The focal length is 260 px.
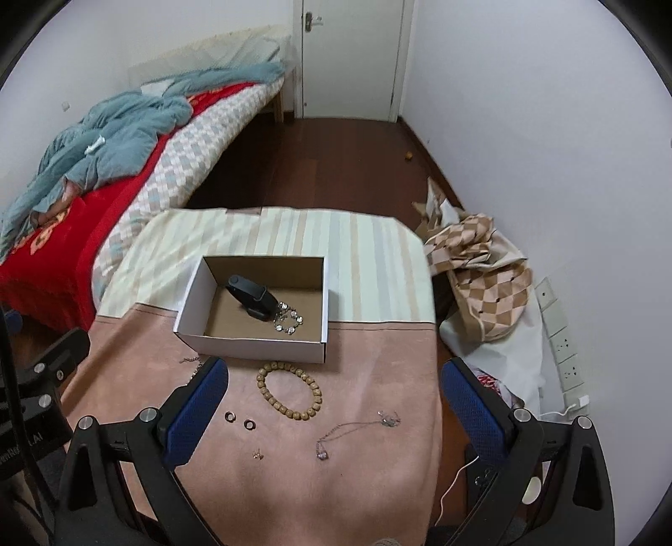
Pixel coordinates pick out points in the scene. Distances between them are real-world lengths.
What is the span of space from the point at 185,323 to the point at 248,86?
61.55 inches

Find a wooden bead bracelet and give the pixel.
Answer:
[290, 390]

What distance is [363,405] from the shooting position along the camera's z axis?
0.291 m

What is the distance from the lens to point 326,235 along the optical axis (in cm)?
45.1

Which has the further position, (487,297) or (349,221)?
(487,297)

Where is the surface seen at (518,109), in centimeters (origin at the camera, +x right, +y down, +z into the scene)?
(66.0, -62.9, 58.4)

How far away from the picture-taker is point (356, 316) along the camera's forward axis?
0.364 meters

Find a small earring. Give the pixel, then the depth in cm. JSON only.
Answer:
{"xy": [257, 454], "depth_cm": 24.7}

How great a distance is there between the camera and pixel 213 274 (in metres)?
0.357

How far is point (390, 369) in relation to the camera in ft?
1.048

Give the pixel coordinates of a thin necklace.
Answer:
[357, 428]

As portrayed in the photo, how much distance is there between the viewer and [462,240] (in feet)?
2.204

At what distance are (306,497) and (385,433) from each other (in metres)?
0.124

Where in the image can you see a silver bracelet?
(288, 321)

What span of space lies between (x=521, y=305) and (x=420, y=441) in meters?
0.555

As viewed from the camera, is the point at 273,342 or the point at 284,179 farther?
the point at 284,179

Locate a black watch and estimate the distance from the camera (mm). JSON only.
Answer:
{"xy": [251, 299], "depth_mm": 326}

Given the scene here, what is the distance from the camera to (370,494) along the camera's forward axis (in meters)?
0.225

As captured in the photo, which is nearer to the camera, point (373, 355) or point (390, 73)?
point (373, 355)

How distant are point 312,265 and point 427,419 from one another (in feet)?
0.828

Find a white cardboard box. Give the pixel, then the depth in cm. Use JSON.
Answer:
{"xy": [251, 346], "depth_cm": 27.6}

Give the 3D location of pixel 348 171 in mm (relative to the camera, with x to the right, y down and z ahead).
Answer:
(82, -663, 1406)

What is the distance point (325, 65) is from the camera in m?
1.563
